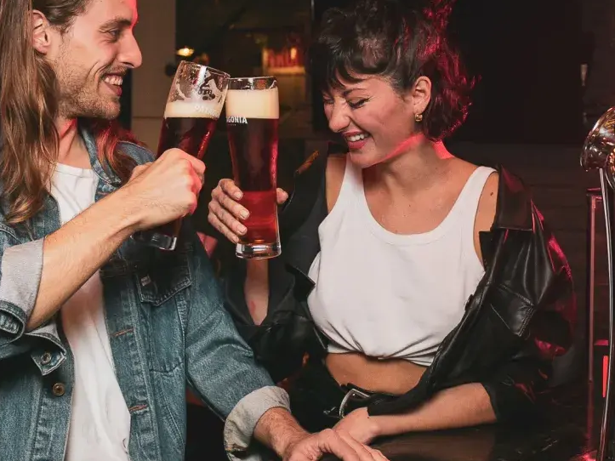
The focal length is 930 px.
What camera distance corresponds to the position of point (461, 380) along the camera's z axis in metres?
1.91

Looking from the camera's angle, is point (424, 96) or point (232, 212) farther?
point (424, 96)

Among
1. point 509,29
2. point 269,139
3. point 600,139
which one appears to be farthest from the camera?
point 509,29

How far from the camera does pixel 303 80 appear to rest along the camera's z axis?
4.27 m

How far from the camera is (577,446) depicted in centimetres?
155

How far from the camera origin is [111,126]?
1.98 metres

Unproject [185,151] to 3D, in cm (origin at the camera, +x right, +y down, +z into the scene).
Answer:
(-22, -14, 165)

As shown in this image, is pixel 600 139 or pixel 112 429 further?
pixel 112 429

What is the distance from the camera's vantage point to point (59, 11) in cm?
178

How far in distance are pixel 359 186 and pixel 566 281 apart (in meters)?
0.55

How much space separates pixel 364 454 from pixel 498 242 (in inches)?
23.6

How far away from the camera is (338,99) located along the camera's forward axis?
81.3 inches

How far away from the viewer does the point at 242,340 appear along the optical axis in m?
1.98

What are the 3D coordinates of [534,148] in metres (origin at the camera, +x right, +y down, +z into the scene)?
(0.88, -0.32, 3.56)

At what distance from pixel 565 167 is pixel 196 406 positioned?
5.31 feet

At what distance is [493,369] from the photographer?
192 cm

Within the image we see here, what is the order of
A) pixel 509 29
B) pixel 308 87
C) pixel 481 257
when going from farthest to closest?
pixel 308 87 → pixel 509 29 → pixel 481 257

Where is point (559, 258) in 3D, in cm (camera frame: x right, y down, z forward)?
(53, 6, 195)

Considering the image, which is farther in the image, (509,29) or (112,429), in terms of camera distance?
(509,29)

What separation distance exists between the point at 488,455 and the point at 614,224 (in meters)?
0.45

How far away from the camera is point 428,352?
2.04 meters

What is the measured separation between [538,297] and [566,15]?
1794 millimetres

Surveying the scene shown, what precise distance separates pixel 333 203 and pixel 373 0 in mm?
485
